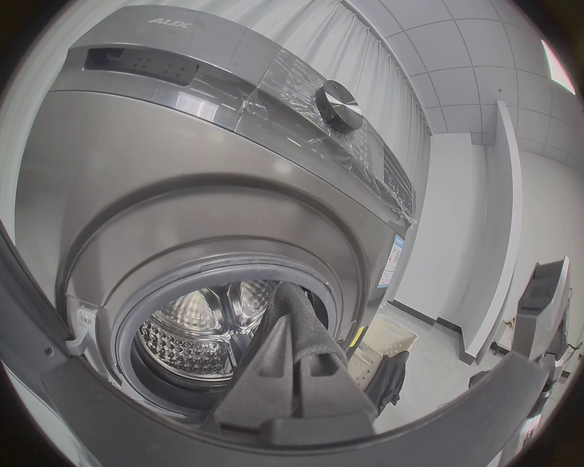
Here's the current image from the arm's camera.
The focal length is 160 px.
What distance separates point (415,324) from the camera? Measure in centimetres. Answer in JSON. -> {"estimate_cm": 152.3}
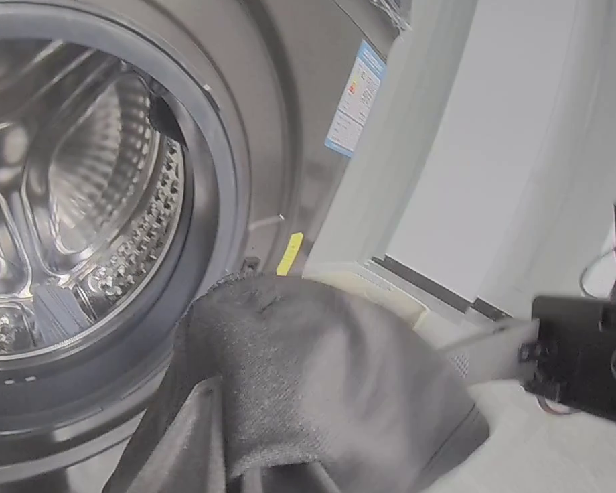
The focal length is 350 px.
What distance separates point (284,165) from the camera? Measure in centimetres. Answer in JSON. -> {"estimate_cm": 30.6}
